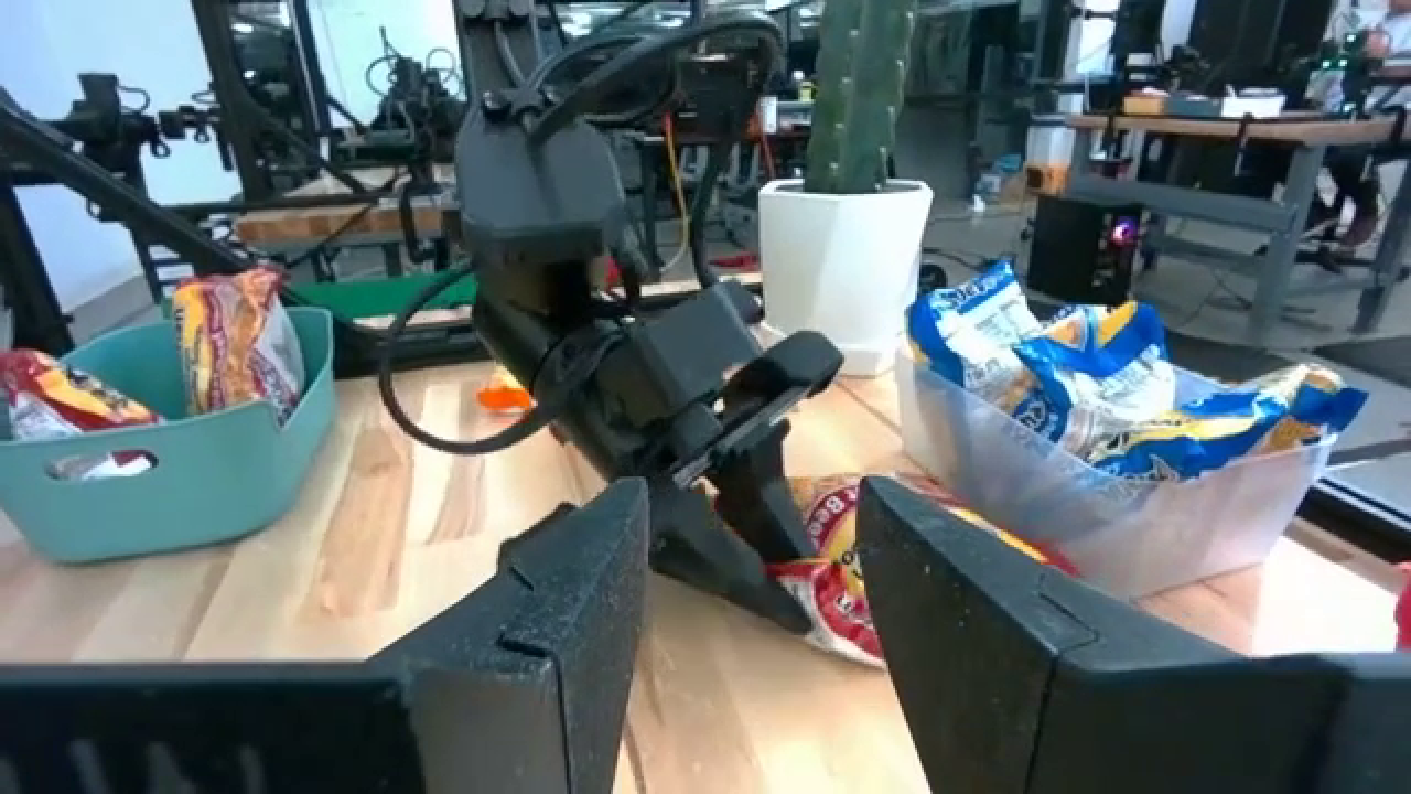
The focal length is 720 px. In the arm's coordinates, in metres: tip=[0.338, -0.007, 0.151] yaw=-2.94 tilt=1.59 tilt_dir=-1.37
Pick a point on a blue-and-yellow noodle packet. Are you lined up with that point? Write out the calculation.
Blue-and-yellow noodle packet: pixel (1275, 415)
Where the gripper would land, going straight down: below the image
Gap right in the image ≈ 0.202 m
Gap up in the image ≈ 0.156 m
Image right, in the arm's axes = (cos(yaw), sin(yaw)) = (cos(-2.94), sin(-2.94)) = (-0.980, -0.200)
Image up, in the arm's axes = (-sin(yaw), cos(yaw)) = (0.200, -0.980)
Move = gap right × image right + gap up × image up = 0.202 × (-0.980, -0.200) + 0.156 × (0.200, -0.980) = (-0.167, -0.193) m
New position = tip + move = (0.338, -0.007) + (-0.167, -0.193) = (0.171, -0.200) m
Distance to move = √((-0.167)² + (-0.193)²) = 0.255 m
Lined up (within 0.02 m)? 0.255 ≥ 0.02, so no
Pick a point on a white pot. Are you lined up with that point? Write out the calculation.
White pot: pixel (841, 241)
Where the gripper would land, going straight down: below the image
Gap right in the image ≈ 0.084 m
Gap up in the image ≈ 0.433 m
Image right, in the arm's axes = (cos(yaw), sin(yaw)) = (cos(-2.94), sin(-2.94)) = (-0.980, -0.200)
Image up, in the arm's axes = (-sin(yaw), cos(yaw)) = (0.200, -0.980)
Move = gap right × image right + gap up × image up = 0.084 × (-0.980, -0.200) + 0.433 × (0.200, -0.980) = (0.004, -0.441) m
New position = tip + move = (0.338, -0.007) + (0.004, -0.441) = (0.342, -0.448) m
Distance to move = √(0.004² + (-0.441)²) = 0.441 m
Lined up (within 0.02 m)? 0.441 ≥ 0.02, so no
